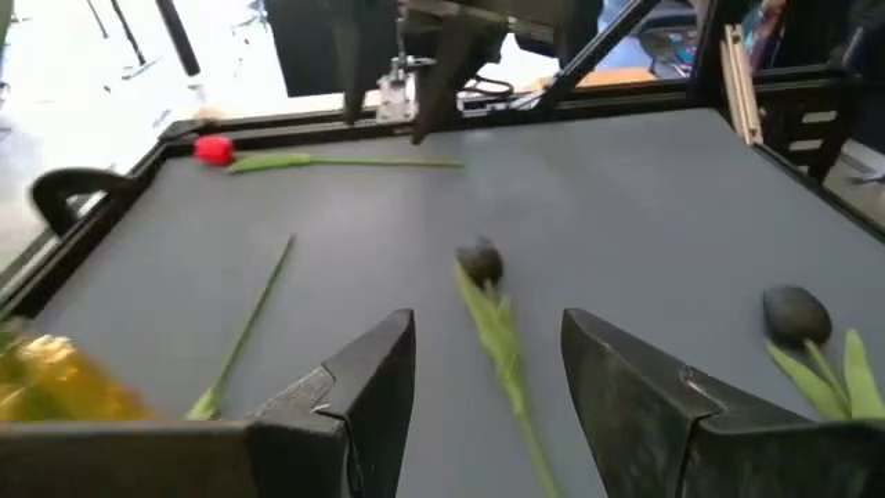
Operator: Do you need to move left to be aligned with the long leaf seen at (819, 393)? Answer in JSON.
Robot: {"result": false}
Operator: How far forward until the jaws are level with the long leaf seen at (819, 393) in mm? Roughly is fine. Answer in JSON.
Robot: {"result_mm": 132}
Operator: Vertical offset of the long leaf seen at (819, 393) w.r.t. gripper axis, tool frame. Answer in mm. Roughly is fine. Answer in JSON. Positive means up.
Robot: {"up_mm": -119}
